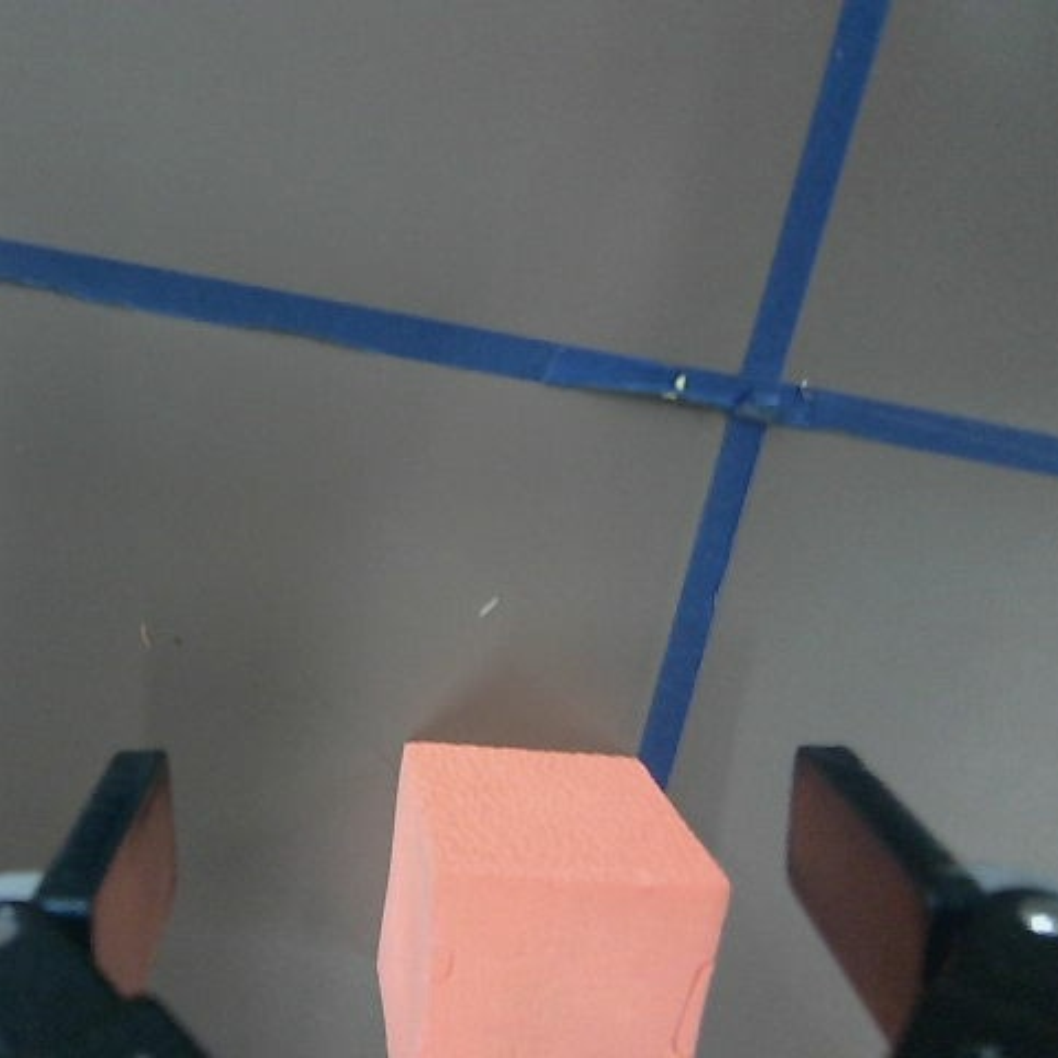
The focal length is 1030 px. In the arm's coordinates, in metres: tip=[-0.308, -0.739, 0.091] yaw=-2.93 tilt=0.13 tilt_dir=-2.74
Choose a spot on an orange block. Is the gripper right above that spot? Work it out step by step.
Orange block: pixel (554, 920)
Where the gripper would land: (413, 620)
Gap right in the picture ≈ 0.020 m
Gap up in the picture ≈ -0.045 m
Picture right, in the arm's axes = (cos(yaw), sin(yaw)) = (cos(-2.93), sin(-2.93)) = (-0.978, -0.210)
Picture up, in the arm's axes = (-sin(yaw), cos(yaw)) = (0.210, -0.978)
Move = gap right × picture right + gap up × picture up = 0.020 × (-0.978, -0.210) + (-0.045) × (0.210, -0.978) = (-0.029, 0.040) m
New position = tip + move = (-0.308, -0.739) + (-0.029, 0.040) = (-0.337, -0.699) m
Length of the move = √((-0.029)² + 0.040²) = 0.049 m
Lined up (within 0.02 m)? 0.049 ≥ 0.02, so no
